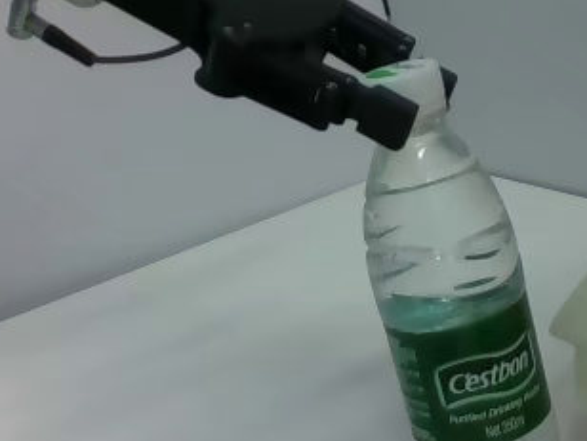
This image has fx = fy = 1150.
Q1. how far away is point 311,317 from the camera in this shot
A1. 0.721m.

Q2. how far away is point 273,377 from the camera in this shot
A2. 0.649m.

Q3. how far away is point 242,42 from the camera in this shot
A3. 0.417m.

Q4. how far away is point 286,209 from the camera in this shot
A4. 0.970m.

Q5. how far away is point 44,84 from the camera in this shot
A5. 0.878m.

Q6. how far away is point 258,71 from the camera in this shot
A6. 0.423m.

